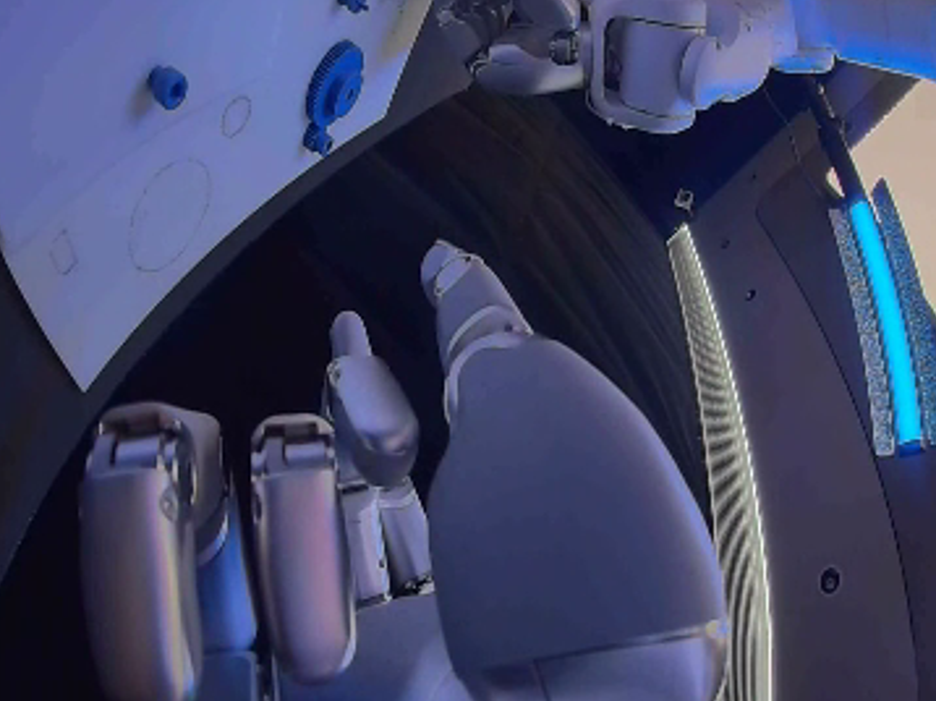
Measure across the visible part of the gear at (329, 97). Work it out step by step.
Physical span ≈ 7.5 cm
Opposite edges: (306, 144), (355, 46)
Span in the image = √((355 - 306)² + (144 - 46)²) = 110 px
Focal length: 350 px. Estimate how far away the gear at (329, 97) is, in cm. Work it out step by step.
Distance = focal length × physical span / span in the image = 350 × 7.5 / 110 = 23.9 cm
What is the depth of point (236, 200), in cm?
22.0
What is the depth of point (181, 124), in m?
0.131
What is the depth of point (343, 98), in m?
0.236
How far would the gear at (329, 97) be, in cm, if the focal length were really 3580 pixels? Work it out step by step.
Distance = focal length × physical span / span in the image = 3580 × 7.5 / 110 = 244.1 cm
